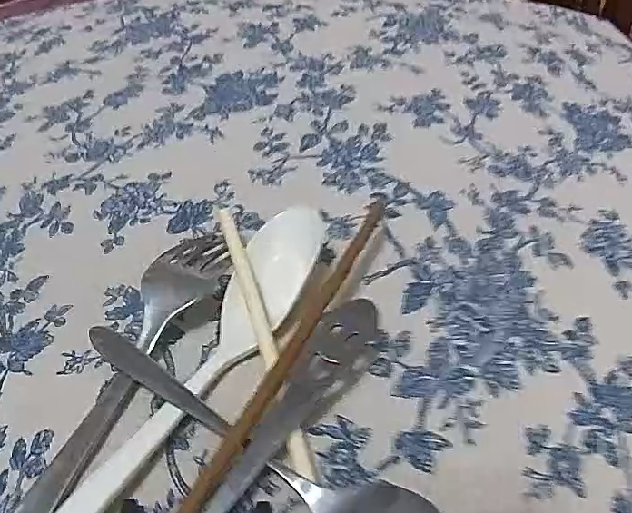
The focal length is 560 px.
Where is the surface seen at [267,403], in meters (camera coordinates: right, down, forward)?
(-0.015, 0.045, 0.167)

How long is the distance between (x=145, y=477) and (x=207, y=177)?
15.9 centimetres

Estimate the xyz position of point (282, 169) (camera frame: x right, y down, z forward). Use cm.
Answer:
(-1.5, -4.4, 28.0)

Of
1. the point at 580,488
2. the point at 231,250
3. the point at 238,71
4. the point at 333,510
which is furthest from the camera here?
the point at 238,71

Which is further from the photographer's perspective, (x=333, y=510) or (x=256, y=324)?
(x=256, y=324)

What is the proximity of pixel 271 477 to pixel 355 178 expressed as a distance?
0.157m

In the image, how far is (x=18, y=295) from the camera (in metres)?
0.218

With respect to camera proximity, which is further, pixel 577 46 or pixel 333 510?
pixel 577 46

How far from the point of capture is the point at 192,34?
436mm

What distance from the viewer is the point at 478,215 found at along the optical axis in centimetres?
25.6

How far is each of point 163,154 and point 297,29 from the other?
20.3cm

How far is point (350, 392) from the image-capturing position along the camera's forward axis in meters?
0.184

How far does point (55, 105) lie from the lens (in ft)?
1.157

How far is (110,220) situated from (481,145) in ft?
0.659

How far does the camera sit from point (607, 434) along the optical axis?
0.568ft

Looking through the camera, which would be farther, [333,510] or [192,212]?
[192,212]

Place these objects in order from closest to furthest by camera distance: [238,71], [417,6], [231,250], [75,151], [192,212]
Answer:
[231,250] → [192,212] → [75,151] → [238,71] → [417,6]

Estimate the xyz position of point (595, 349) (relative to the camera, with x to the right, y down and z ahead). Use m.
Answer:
(0.112, 0.030, 0.201)

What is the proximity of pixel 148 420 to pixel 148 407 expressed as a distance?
1.2 cm

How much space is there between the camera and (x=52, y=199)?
0.267 metres

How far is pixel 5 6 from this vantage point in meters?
1.037

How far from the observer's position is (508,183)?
0.906 ft

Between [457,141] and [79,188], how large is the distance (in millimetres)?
204
